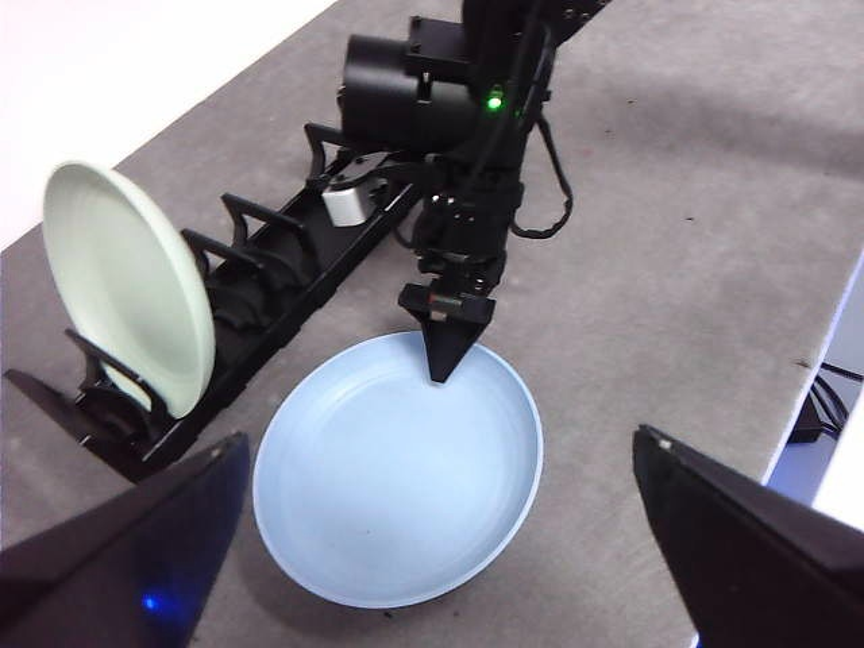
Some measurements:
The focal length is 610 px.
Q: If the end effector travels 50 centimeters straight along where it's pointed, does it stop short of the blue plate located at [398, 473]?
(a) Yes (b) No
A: b
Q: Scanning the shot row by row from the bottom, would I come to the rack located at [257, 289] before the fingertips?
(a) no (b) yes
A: a
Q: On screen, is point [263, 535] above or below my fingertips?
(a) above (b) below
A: b
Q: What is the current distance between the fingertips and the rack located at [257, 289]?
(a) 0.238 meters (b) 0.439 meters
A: b
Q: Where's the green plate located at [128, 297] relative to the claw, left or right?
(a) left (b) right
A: a
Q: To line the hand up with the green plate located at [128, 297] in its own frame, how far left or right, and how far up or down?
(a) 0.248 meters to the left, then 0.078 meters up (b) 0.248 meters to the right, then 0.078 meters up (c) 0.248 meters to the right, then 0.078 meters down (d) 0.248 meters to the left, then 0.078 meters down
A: d
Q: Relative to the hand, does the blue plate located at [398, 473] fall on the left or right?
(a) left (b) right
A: a
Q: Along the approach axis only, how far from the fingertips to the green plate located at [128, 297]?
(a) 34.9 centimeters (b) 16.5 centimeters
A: a
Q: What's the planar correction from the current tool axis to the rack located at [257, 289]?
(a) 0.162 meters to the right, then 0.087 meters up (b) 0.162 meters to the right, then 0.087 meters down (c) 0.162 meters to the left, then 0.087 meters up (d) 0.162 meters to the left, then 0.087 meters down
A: d
